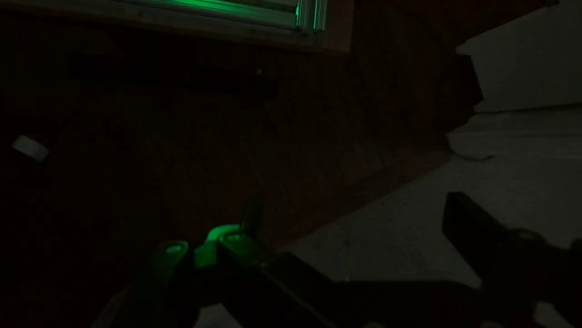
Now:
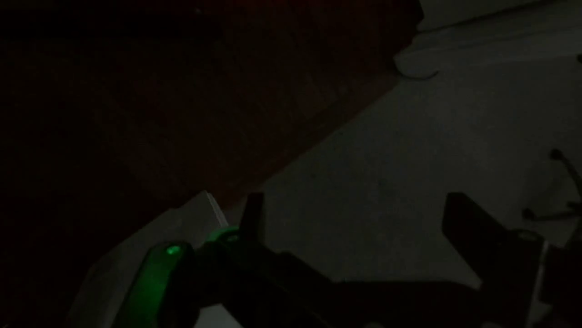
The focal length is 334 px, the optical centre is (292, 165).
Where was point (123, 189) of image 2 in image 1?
[160, 225]
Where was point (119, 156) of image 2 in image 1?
[163, 193]
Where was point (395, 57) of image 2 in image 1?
[448, 134]
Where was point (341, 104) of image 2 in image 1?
[385, 173]
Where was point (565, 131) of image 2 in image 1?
out of view
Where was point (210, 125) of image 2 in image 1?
[252, 176]
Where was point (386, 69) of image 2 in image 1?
[437, 144]
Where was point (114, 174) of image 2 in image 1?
[154, 210]
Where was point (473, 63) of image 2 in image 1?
[532, 154]
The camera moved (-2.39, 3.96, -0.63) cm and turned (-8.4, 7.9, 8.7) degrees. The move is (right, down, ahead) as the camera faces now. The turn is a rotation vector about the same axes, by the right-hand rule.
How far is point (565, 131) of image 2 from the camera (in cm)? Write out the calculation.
In image 1: out of view, so can't triangulate
Depth ≈ 167.5 cm
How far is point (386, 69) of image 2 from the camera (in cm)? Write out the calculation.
In image 1: (437, 144)
Lens distortion: small
With the camera's turn undone = (437, 144) rotated by (8.4, -7.9, -8.7) degrees = (380, 78)
Shift in y = 78 − 69 = 9 px, too small to triangulate
Depth ≈ 126.1 cm
